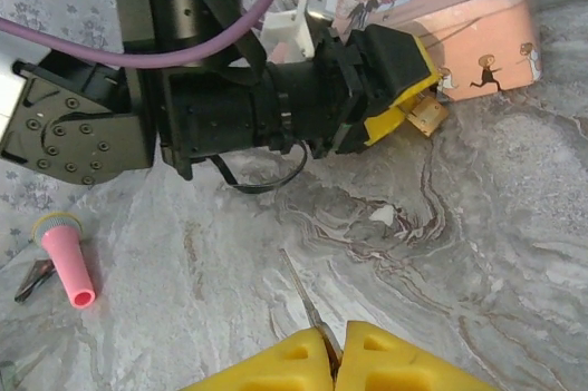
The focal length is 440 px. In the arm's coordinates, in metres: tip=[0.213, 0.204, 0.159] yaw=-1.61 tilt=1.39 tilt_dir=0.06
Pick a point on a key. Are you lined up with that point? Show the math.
Key: at (314, 315)
Going straight down, the gripper lands: below the image
Error right in the image ≈ -0.082 m
Error up in the image ≈ 0.128 m
Image right, in the arm's axes = (cos(yaw), sin(yaw)) = (cos(-1.61), sin(-1.61)) = (-0.039, -0.999)
Image up, in the arm's axes = (-sin(yaw), cos(yaw)) = (0.999, -0.039)
Move = error right × image right + error up × image up = -0.082 × (-0.039, -0.999) + 0.128 × (0.999, -0.039) = (0.131, 0.077) m
Goal = tip + move = (0.213, 0.204) + (0.131, 0.077) = (0.344, 0.281) m
Length of the move = √(0.131² + 0.077²) = 0.152 m
Lined up (within 0.02 m)? 0.152 ≥ 0.02, so no
